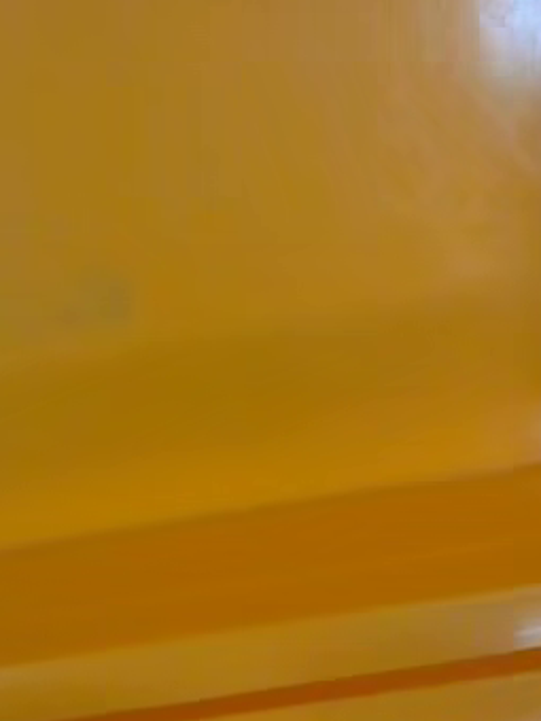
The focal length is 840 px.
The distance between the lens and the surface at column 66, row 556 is 0.22 m.
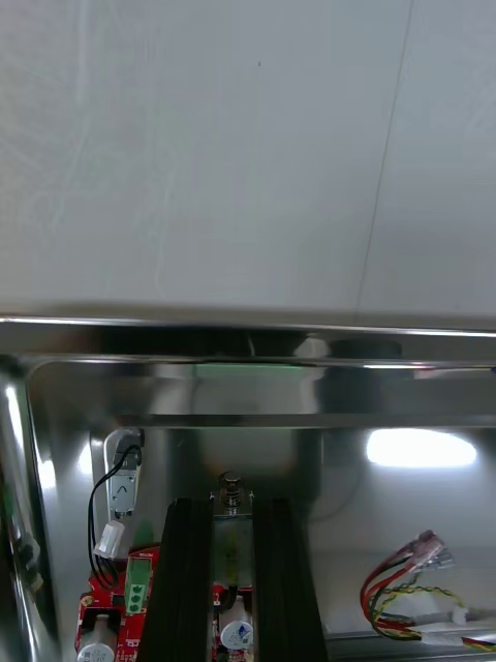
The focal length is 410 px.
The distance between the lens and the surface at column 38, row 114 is 0.12 m.
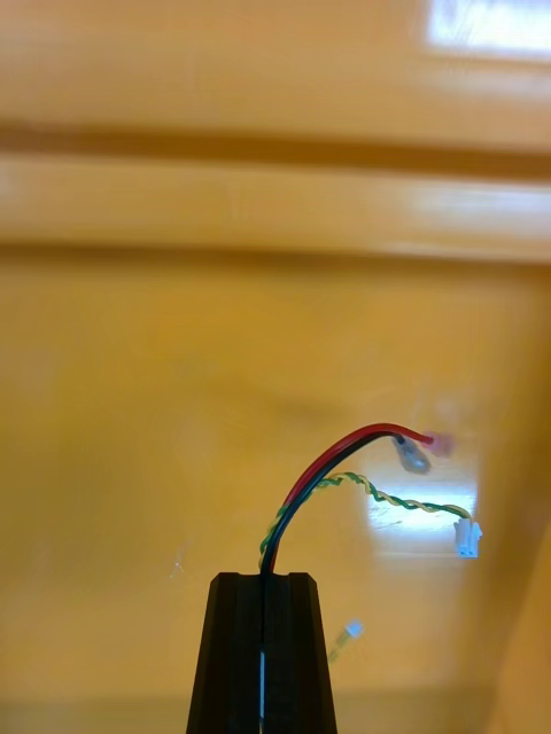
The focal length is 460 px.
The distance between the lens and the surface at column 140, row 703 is 0.24 m.
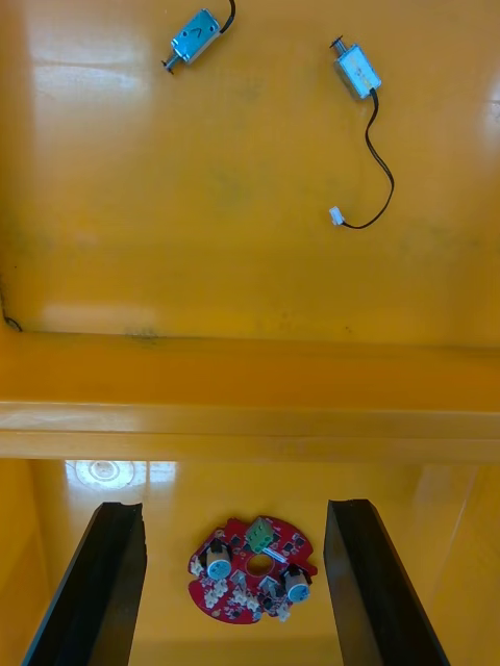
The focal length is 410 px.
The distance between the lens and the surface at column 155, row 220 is 0.21 m.
